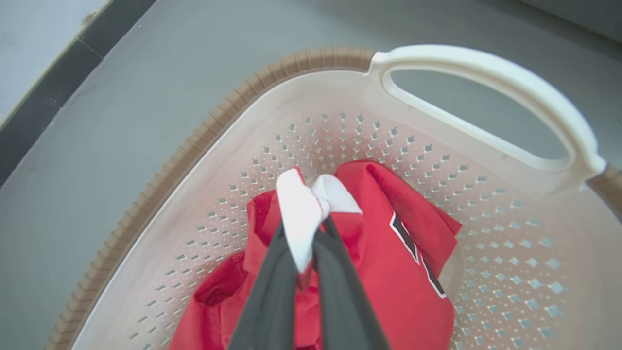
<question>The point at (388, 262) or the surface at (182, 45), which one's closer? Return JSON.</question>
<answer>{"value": "point at (388, 262)"}</answer>
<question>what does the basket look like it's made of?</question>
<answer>It looks like molded plastic with small holes through the sides.</answer>
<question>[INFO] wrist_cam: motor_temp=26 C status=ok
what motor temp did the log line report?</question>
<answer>26 C</answer>
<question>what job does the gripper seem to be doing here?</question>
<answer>It seems to be picking up or putting down cloth in a basket.</answer>
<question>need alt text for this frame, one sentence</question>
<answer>A gripper reaches into a pale laundry-style basket with red fabric inside.</answer>
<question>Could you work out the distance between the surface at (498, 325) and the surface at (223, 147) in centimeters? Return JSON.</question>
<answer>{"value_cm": 22.7}</answer>
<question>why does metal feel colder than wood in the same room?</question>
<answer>Metal conducts heat away from your hand faster than wood does.</answer>
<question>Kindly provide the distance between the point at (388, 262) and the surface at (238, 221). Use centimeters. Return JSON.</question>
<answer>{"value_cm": 13.8}</answer>
